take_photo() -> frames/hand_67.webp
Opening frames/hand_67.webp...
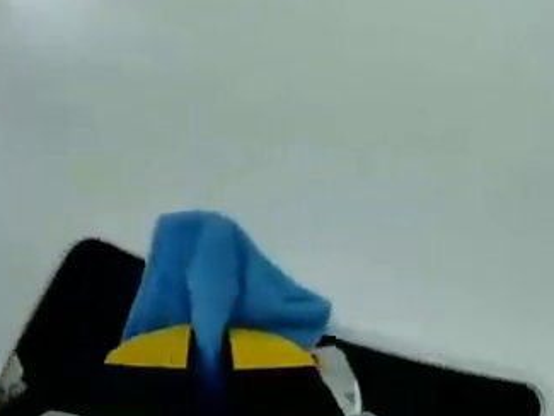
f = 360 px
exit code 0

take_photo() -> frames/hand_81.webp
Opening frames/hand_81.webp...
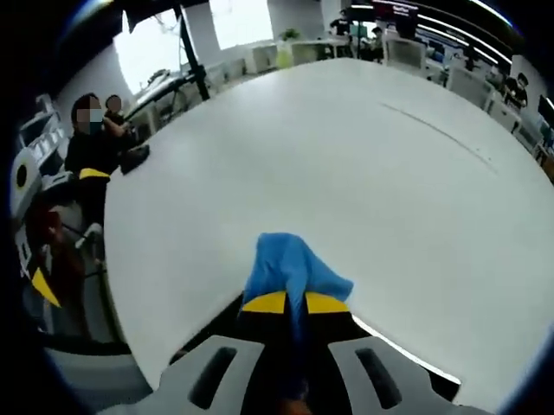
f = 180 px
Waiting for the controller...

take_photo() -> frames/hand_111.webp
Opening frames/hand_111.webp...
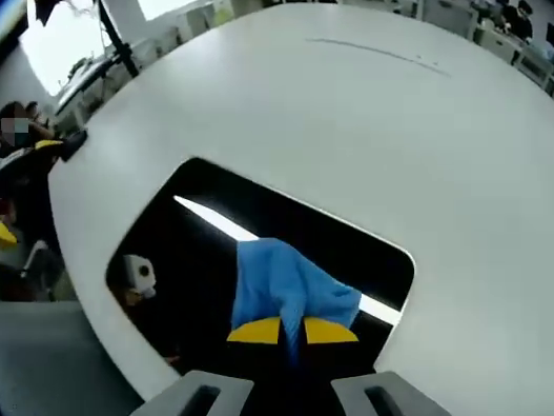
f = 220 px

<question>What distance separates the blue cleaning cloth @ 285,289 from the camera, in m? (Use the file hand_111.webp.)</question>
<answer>0.111 m</answer>
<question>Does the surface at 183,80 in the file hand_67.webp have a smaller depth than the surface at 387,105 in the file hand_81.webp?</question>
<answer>Yes</answer>
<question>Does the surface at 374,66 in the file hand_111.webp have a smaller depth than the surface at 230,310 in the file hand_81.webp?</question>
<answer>No</answer>
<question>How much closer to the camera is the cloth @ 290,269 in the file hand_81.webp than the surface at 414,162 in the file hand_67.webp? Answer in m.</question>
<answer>0.053 m</answer>
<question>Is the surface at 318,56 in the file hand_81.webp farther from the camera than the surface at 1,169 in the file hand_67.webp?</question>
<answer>Yes</answer>
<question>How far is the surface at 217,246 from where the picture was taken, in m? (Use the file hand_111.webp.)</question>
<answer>0.160 m</answer>
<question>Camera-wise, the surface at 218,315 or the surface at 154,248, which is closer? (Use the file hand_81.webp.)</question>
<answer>The surface at 218,315</answer>
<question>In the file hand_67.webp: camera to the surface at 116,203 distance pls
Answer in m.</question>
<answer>0.170 m</answer>
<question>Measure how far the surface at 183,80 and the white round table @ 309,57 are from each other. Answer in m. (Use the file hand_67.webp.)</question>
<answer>0.079 m</answer>
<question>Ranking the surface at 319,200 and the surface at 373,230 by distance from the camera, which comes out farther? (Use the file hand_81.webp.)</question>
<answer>The surface at 319,200</answer>
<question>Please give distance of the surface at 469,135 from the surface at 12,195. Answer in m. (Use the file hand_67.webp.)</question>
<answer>0.266 m</answer>
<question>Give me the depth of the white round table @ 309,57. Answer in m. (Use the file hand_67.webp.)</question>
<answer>0.203 m</answer>
